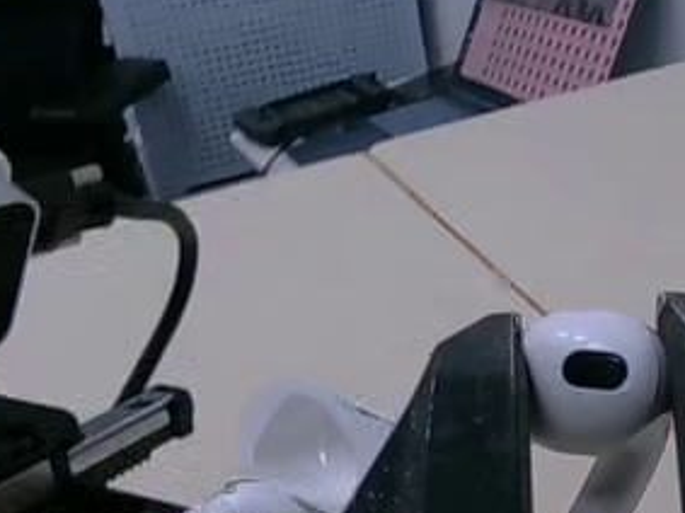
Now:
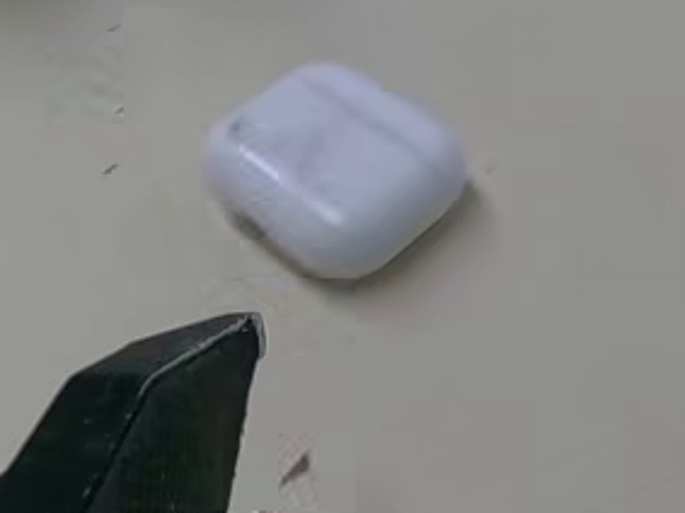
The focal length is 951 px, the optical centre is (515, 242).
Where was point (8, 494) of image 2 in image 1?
on the gripper
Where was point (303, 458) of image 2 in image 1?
out of view
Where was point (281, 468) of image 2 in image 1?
out of view
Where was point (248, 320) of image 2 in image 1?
on the gripper
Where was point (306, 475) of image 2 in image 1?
out of view
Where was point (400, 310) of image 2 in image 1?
out of view
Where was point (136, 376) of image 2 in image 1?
on the gripper
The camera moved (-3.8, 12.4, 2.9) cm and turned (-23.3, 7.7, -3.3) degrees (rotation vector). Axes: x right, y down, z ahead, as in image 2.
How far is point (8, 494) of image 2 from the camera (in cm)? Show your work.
In image 1: it moves with the camera, so can't triangulate
Depth ≈ 6.3 cm
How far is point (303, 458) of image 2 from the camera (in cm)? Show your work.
In image 1: out of view, so can't triangulate
Depth ≈ 15.4 cm
